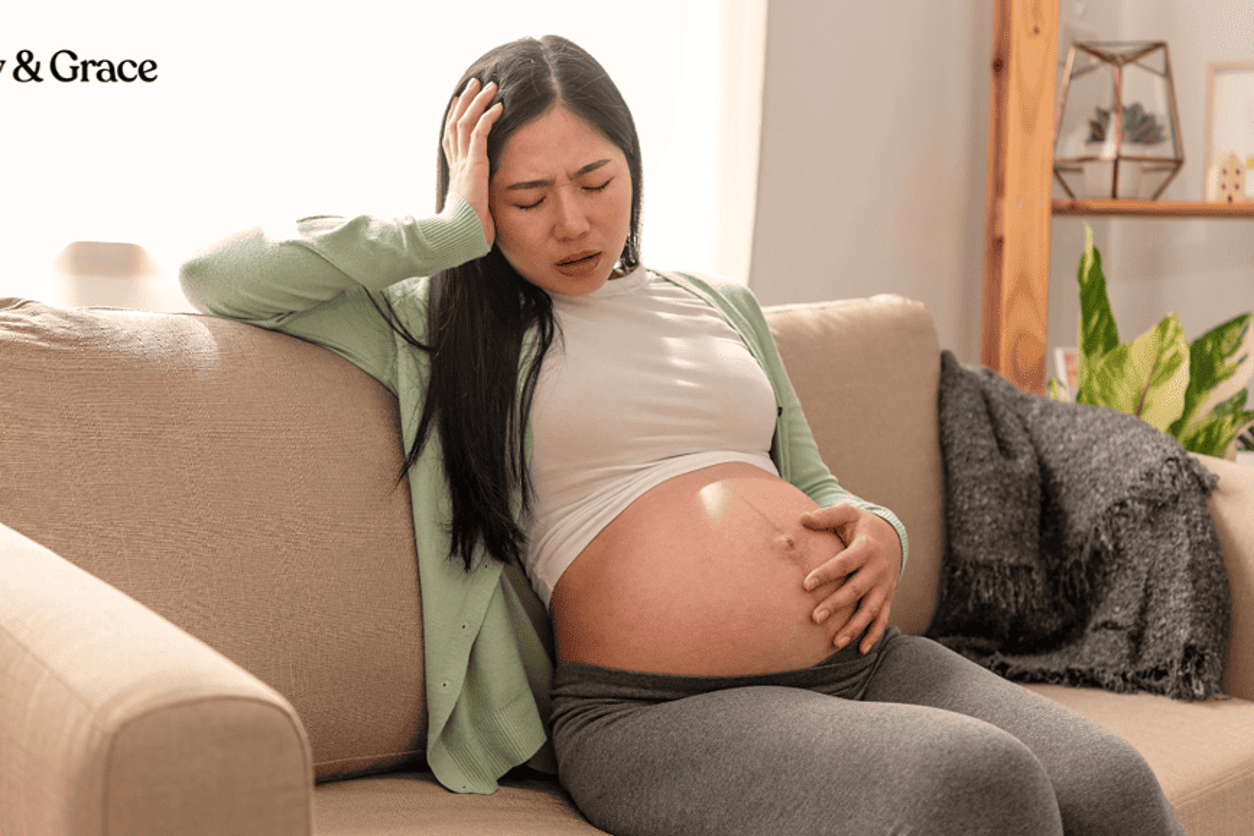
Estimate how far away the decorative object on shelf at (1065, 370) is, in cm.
258.0
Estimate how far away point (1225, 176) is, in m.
2.621
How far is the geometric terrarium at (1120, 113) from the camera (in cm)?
268.6
